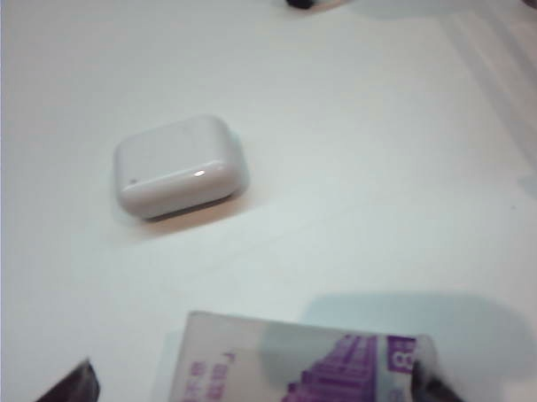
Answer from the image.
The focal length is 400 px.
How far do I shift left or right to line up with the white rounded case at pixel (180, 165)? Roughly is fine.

About 4 centimetres to the left.

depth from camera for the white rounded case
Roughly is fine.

Roughly 18 centimetres from the viewpoint.

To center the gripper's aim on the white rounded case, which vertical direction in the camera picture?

Direction: up.

